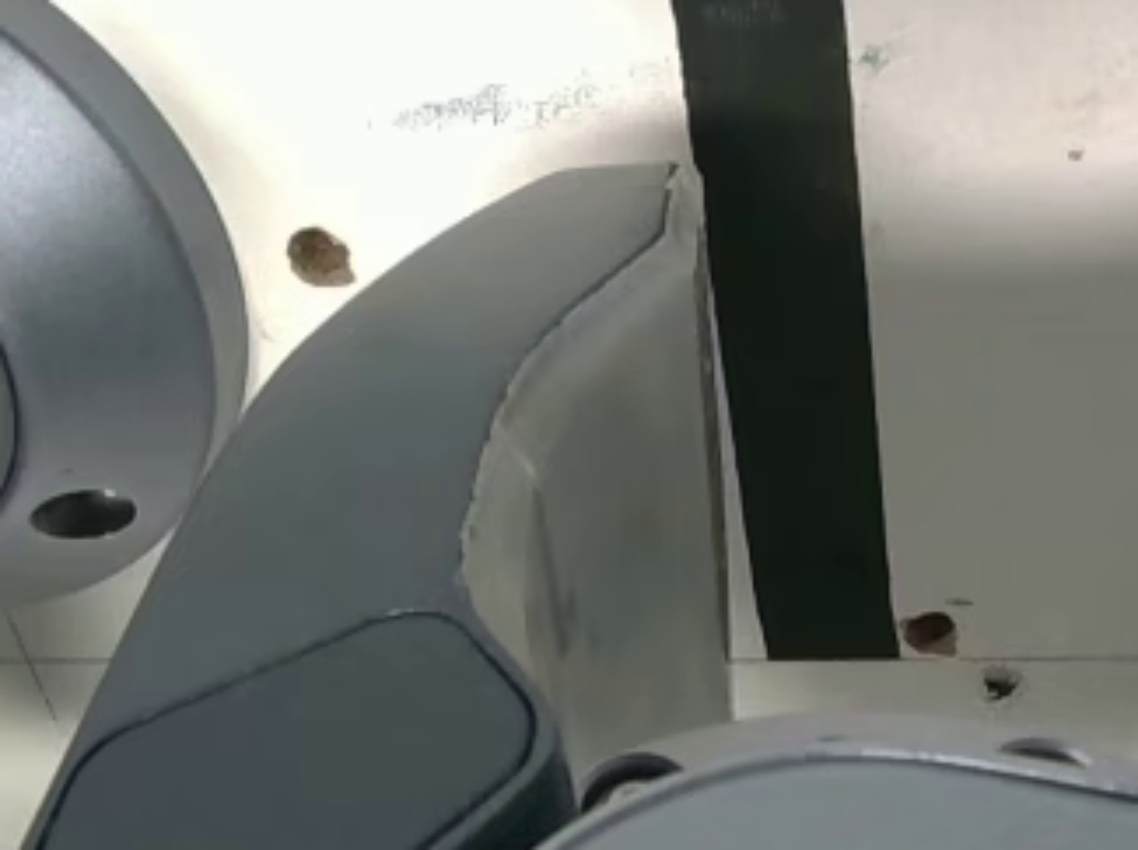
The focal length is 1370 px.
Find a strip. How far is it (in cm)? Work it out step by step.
Location: (765, 131)
Edge pixels: (686, 112), (850, 97)
Size in pixels = sqrt((850 - 686)^2 + (112 - 97)^2) = 165 px
Real size: about 2.0 cm
Distance from the camera = focal length * real size / size in pixels = 1370 * 2.0 / 165 = 16.6 cm
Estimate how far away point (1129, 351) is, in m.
0.177
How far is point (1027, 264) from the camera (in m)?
0.172
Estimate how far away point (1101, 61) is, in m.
0.159
